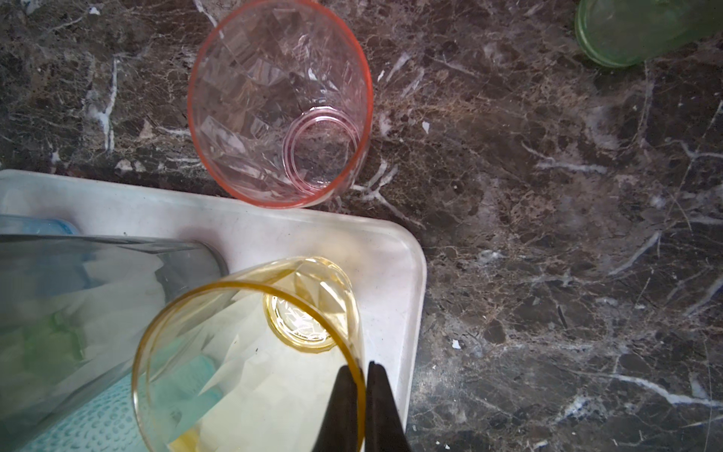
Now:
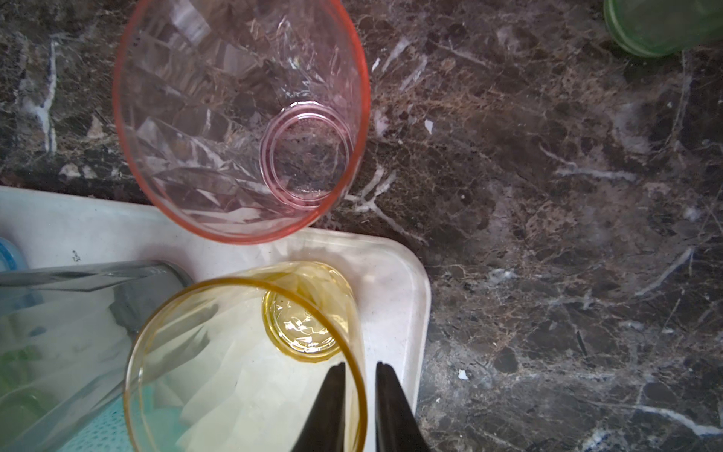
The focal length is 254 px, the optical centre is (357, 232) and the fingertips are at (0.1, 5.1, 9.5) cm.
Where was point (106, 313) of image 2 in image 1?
[153, 277]
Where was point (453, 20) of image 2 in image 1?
[446, 38]
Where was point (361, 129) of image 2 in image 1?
[365, 127]
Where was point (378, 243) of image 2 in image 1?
[381, 225]
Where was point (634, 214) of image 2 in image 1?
[606, 202]
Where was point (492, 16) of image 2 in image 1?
[480, 34]
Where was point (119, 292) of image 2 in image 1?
[165, 260]
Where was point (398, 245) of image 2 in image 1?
[399, 228]
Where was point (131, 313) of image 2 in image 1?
[180, 274]
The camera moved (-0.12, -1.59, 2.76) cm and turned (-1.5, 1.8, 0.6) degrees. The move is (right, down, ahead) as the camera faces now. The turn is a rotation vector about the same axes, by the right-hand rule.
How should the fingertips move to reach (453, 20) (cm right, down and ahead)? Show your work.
In image 1: (446, 38)
Lens distortion: small
Without the rotation = (446, 38) rotated by (1.5, -1.8, -0.6) degrees = (437, 28)
Disparity in x = 437 − 453 = -16 px
Pixels from centre = 437 − 357 = 80 px
Depth = (focal length × move right − pixels from centre × move ahead) ÷ disparity = (254 × (-0.12) − 80 × 2.76) ÷ (-16) = (-30.48 − 220.8) ÷ (-16) = -251.28 ÷ (-16) = 15.7 cm
Right of the camera ≈ 5.9 cm
Down from the camera ≈ -12.2 cm
Offset = (right, down, depth) − fingertips = (5.9, -12.2, 15.7) − (0.1, 5.1, 9.5) = (5.8, -17.3, 6.2) cm
Would closing now pinch that exact spot? no
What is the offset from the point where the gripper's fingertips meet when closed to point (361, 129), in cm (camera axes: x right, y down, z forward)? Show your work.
In image 1: (365, 127)
Lens distortion: small, but non-square pixels can throw off triangulation
Estimated depth ≈ 7.9 cm
Right of the camera ≈ 0.1 cm
Down from the camera ≈ -3.0 cm
Offset = (right, down, depth) − fingertips = (0.1, -3.0, 7.9) − (0.1, 5.1, 9.5) = (0.0, -8.1, -1.6) cm
Would closing now pinch that exact spot? no
